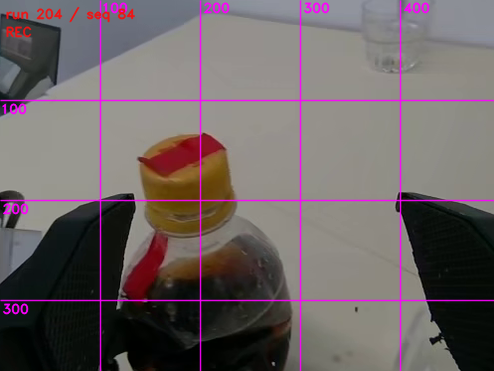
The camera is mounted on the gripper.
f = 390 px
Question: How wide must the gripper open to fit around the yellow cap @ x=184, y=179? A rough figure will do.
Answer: To grasp the yellow cap @ x=184, y=179, the gripper must open about 3cm.

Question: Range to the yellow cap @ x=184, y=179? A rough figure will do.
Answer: The yellow cap @ x=184, y=179 has a depth from the camera of 11cm.

